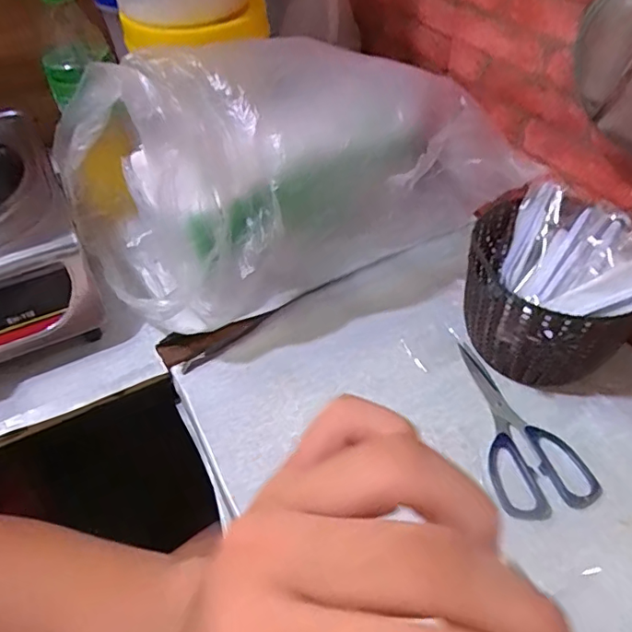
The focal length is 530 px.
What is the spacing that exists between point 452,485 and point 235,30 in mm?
532

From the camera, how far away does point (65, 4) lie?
19.58 inches

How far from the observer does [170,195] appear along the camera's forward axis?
0.44 meters

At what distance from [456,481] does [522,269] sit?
1.354 feet

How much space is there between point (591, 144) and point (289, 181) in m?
0.28

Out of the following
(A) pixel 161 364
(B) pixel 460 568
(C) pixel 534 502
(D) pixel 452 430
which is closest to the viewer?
(B) pixel 460 568

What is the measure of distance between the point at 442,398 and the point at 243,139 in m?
0.30

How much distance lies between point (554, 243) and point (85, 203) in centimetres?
49.7

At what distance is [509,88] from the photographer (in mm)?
532

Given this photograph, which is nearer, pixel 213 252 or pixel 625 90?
pixel 625 90

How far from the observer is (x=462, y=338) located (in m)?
0.55

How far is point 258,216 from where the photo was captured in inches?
18.80

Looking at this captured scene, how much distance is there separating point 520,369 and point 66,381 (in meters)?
0.43

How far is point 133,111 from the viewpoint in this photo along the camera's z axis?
0.41 metres

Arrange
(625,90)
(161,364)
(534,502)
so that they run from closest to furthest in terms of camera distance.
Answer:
(625,90), (534,502), (161,364)

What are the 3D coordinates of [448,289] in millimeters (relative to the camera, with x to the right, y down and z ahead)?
(154, -31, 611)

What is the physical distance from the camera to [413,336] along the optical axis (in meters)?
0.56

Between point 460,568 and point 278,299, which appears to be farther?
point 278,299

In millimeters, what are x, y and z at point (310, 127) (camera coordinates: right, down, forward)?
(-6, -190, 530)

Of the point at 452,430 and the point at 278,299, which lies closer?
the point at 452,430

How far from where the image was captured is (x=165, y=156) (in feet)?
1.40

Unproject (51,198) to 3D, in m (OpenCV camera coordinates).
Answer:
(-0.271, -0.120, 0.538)

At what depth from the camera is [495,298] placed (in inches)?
17.58
